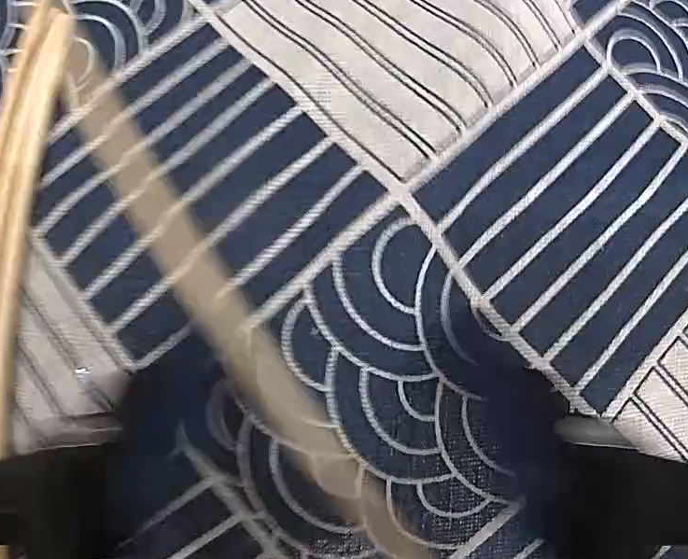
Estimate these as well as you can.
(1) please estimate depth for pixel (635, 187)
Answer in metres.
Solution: 0.14 meters
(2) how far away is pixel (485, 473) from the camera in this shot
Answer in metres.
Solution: 0.13 meters
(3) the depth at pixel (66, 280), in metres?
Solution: 0.13 meters
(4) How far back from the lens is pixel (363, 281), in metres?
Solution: 0.13 meters
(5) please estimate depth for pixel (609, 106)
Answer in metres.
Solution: 0.14 meters
